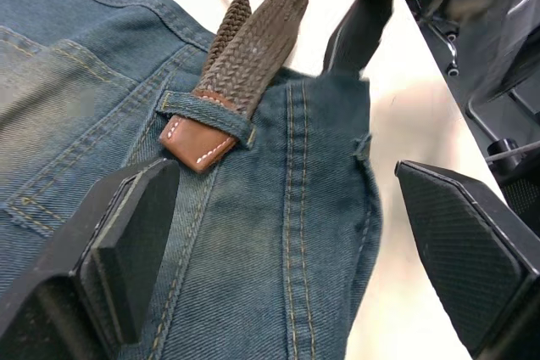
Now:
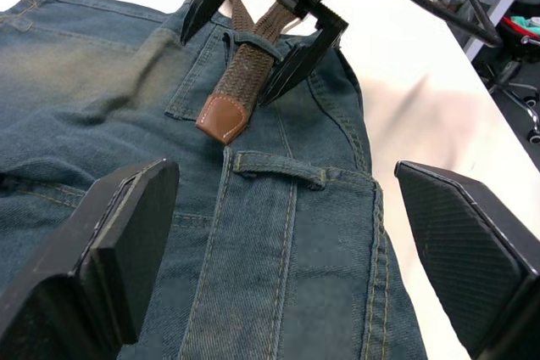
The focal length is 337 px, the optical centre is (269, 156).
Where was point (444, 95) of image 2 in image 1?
hidden
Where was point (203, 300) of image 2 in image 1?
hidden
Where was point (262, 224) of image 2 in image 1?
hidden
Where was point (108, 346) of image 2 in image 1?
on the gripper
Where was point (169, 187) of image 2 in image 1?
on the gripper
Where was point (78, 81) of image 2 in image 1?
out of view
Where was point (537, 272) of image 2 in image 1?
on the gripper
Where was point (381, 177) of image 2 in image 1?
hidden
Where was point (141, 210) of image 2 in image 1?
on the gripper
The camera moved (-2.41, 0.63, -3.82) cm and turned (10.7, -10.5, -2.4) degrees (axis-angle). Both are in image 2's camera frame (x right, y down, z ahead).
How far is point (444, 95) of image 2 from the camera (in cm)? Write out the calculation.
In image 1: hidden, so can't triangulate
Depth ≈ 35.2 cm
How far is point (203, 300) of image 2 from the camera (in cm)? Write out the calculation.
In image 1: hidden, so can't triangulate
Depth ≈ 16.8 cm
